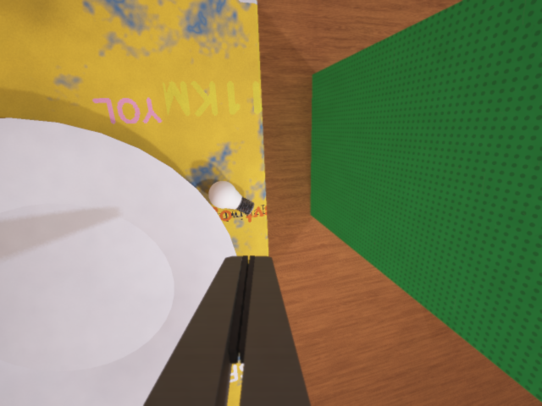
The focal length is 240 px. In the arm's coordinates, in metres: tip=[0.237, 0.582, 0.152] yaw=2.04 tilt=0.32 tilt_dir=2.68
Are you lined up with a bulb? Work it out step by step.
Bulb: pixel (229, 198)
Spot straight below the gripper: (230, 205)
Offset right in the picture ≈ 0.000 m
Offset up in the picture ≈ 0.006 m
Picture right, in the arm's axes = (cos(yaw), sin(yaw)) = (cos(2.04), sin(2.04)) = (-0.452, 0.892)
Picture up, in the arm's axes = (-sin(yaw), cos(yaw)) = (-0.892, -0.452)
Move = offset right × picture right + offset up × picture up = 0.000 × (-0.452, 0.892) + 0.006 × (-0.892, -0.452) = (-0.005, -0.003) m
New position = tip + move = (0.237, 0.582) + (-0.005, -0.003) = (0.232, 0.579) m
Distance to move = √((-0.005)² + (-0.003)²) = 0.006 m
Lined up (within 0.02 m)? 0.006 < 0.02, so yes
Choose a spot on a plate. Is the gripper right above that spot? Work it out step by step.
Plate: pixel (95, 266)
Spot straight below the gripper: (230, 205)
Offset right in the picture ≈ -0.101 m
Offset up in the picture ≈ -0.043 m
Picture right, in the arm's axes = (cos(yaw), sin(yaw)) = (cos(2.04), sin(2.04)) = (-0.452, 0.892)
Picture up, in the arm's axes = (-sin(yaw), cos(yaw)) = (-0.892, -0.452)
Move = offset right × picture right + offset up × picture up = -0.101 × (-0.452, 0.892) + (-0.043) × (-0.892, -0.452) = (0.084, -0.071) m
New position = tip + move = (0.237, 0.582) + (0.084, -0.071) = (0.321, 0.511) m
Distance to move = √(0.084² + (-0.071)²) = 0.110 m
Lined up (within 0.02 m)? 0.110 ≥ 0.02, so no
